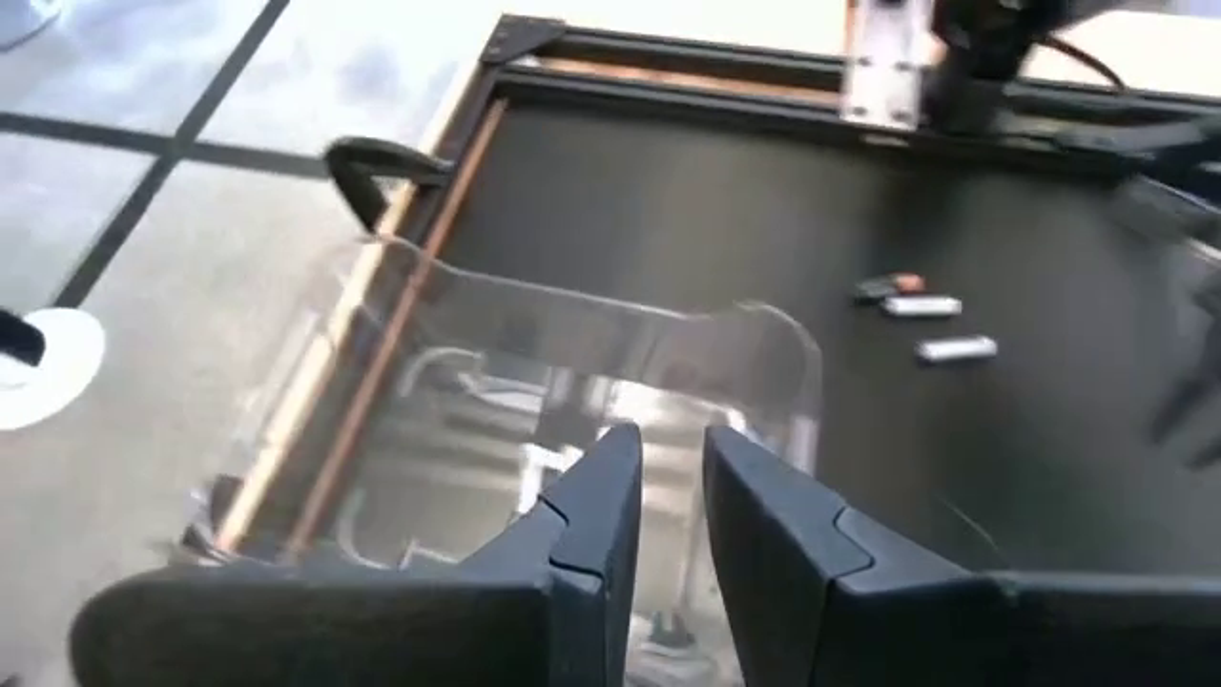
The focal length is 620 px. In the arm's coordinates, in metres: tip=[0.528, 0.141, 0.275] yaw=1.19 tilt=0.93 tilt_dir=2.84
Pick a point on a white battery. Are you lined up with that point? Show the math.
White battery: at (968, 346)
Where the gripper would land if it went straight down: (691, 650)
Offset right in the image ~ 0.185 m
Offset up in the image ~ 0.168 m
Image right, in the arm's axes = (cos(yaw), sin(yaw)) = (cos(1.19), sin(1.19)) = (0.372, 0.928)
Image up, in the arm's axes = (-sin(yaw), cos(yaw)) = (-0.928, 0.372)
Move = offset right * image right + offset up * image up = 0.185 * (0.372, 0.928) + 0.168 * (-0.928, 0.372) = (-0.087, 0.234) m
Target = tip + move = (0.528, 0.141) + (-0.087, 0.234) = (0.441, 0.375) m
Distance to move = sqrt((-0.087)**2 + 0.234**2) = 0.250 m
Lined up (within 0.02 m)? 0.250 >= 0.02, so no
